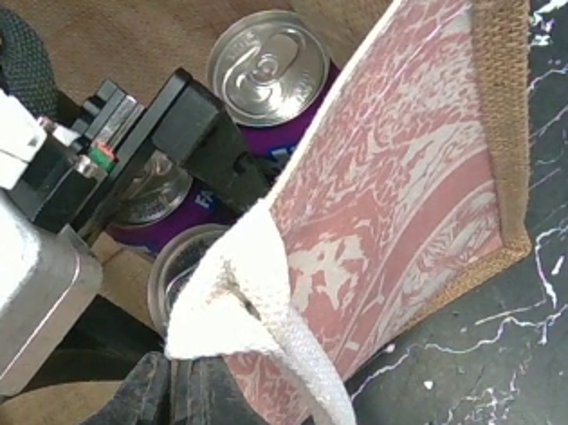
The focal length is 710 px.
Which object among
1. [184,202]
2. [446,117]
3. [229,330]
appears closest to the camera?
[229,330]

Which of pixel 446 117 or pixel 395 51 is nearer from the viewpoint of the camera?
pixel 395 51

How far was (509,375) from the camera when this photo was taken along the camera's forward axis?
0.362 meters

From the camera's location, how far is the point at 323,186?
0.160 metres

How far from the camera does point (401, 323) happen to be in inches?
12.58

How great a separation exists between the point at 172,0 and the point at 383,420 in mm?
230

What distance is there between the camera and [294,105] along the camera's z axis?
0.301 metres

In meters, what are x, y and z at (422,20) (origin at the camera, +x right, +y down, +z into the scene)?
(0.027, -0.037, 0.146)

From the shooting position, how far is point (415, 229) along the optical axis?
235mm

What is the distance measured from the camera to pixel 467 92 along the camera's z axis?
18.4cm

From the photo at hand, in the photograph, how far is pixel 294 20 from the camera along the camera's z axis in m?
0.306

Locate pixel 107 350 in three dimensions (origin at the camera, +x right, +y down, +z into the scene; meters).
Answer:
(-0.062, 0.048, 0.241)

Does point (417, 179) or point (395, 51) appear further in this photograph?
point (417, 179)

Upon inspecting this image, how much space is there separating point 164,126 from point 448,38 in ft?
0.278

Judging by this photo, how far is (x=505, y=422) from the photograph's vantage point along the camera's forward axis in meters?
0.356

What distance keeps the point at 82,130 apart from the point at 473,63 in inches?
4.16

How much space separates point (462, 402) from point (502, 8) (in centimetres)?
25.2

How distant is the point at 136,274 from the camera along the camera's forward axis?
0.401 m

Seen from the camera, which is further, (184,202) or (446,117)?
(184,202)

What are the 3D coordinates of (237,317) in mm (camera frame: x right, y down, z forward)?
(-9, 20, 134)

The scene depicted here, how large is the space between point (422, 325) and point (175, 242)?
0.515ft

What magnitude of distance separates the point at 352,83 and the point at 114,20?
178 millimetres

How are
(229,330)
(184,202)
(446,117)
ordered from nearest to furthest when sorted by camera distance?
(229,330)
(446,117)
(184,202)
